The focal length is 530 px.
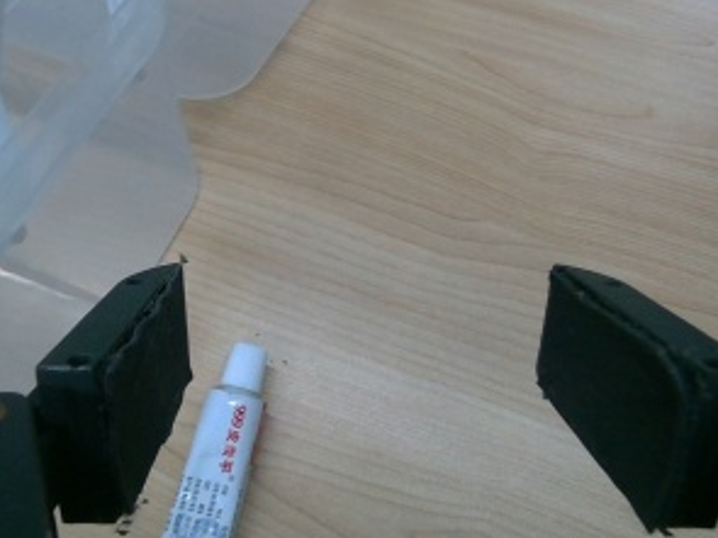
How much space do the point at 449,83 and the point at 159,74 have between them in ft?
0.48

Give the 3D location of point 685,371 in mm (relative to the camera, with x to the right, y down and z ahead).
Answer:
(41, 13, 71)

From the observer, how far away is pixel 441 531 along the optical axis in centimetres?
18.4

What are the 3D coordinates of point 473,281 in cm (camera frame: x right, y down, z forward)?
(4.7, 0.5, 22.6)

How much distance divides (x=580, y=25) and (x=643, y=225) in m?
0.12

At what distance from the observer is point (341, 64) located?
270 millimetres

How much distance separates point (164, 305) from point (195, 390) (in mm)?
122

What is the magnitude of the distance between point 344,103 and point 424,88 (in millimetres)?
42

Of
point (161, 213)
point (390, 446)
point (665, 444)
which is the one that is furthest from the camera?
point (161, 213)

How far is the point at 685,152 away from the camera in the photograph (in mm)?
264

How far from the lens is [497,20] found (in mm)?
294

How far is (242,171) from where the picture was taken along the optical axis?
23.8 centimetres

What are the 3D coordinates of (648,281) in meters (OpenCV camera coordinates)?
(0.122, 0.005, 0.233)

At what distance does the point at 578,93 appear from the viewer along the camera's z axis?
275 millimetres

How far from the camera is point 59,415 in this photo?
64 mm

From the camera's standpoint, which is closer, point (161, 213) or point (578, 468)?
point (578, 468)

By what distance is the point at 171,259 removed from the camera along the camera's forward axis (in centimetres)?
21.8

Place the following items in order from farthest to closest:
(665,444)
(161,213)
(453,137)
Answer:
(453,137), (161,213), (665,444)

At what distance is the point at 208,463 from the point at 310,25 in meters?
0.23

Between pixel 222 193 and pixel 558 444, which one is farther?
pixel 222 193

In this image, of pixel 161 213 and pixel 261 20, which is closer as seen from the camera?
pixel 161 213

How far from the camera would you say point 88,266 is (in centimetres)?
21.1
